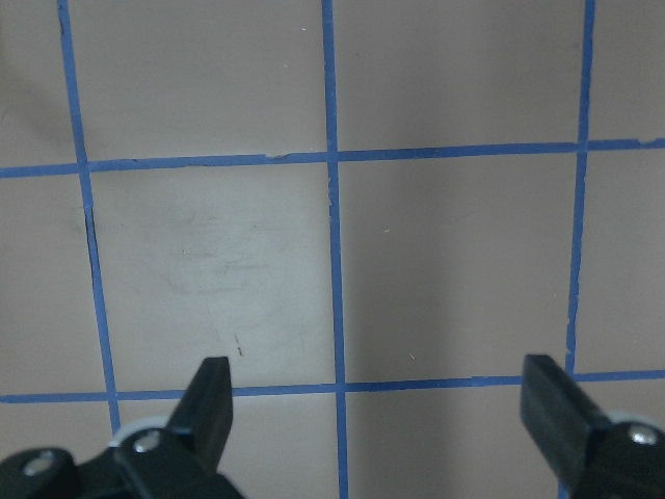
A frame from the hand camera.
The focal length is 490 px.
Let me check the distance from point (629, 156) to point (477, 199). In cm, please. Use a full sentence. The real-world distance between point (629, 156) and point (477, 199) is approximately 15.0 centimeters.
How far into the scene is point (619, 269), counting from the camera? In cm, please. Use a full sentence. Seen from the camera, point (619, 269) lies at a depth of 48.8 centimeters.
Quick one: depth of point (615, 255)? In cm, please. Use a full sentence. Seen from the camera, point (615, 255) lies at a depth of 48.5 centimeters.
Give the depth of point (130, 175) relative to the camera. In cm, please. Use a full sentence. The image puts point (130, 175) at a depth of 46.8 centimeters.
Please tell me the depth of point (477, 199) as seen from the camera. In cm, please. Use a full sentence. Looking through the camera, point (477, 199) is about 47.4 centimeters away.
camera to point (43, 132) distance pls
In cm, please. Use a full sentence. The camera is separated from point (43, 132) by 45.9 centimeters.
Can you estimate how far point (615, 255) is from point (303, 348)? In cm, please. Use a full sentence. The estimated distance from point (615, 255) to point (303, 348) is 32.8 centimeters.
